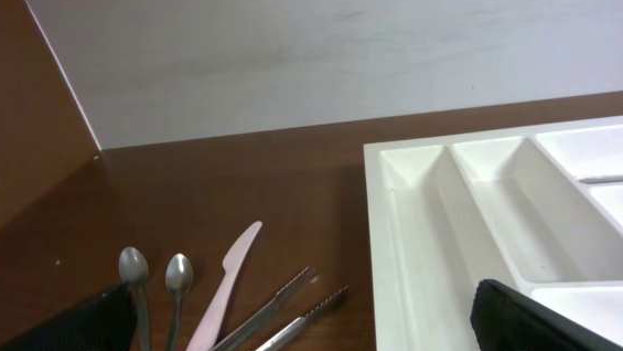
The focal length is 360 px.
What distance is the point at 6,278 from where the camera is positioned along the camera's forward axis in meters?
0.403

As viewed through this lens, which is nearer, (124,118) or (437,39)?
(437,39)

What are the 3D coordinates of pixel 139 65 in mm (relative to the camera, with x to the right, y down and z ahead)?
(-305, -194, 626)

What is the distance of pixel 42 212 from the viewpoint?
0.527 m

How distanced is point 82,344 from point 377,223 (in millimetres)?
249

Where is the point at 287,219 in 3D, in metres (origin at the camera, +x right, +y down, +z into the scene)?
(-0.028, 0.050, 0.412)

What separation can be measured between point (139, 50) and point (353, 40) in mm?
368

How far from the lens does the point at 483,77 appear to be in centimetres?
56.5

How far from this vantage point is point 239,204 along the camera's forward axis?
1.492 ft

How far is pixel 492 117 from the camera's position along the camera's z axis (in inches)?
21.30

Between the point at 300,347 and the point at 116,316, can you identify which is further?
the point at 300,347

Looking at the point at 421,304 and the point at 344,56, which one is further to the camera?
the point at 344,56

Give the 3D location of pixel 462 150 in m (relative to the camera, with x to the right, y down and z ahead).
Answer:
(0.164, -0.027, 0.390)

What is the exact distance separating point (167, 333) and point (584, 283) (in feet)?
1.006

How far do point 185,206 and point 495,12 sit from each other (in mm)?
519

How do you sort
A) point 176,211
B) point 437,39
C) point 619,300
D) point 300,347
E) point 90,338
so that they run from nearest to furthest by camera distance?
point 90,338 → point 619,300 → point 300,347 → point 176,211 → point 437,39

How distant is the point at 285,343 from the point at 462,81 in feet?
1.589

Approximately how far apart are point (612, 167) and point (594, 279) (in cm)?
18.1

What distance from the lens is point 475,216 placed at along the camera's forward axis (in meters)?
0.299

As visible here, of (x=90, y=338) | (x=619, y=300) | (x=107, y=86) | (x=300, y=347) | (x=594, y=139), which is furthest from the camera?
(x=107, y=86)

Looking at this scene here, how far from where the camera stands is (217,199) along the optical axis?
1.557 feet

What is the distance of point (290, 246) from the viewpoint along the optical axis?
36.9 centimetres

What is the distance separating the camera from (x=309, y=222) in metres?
0.399
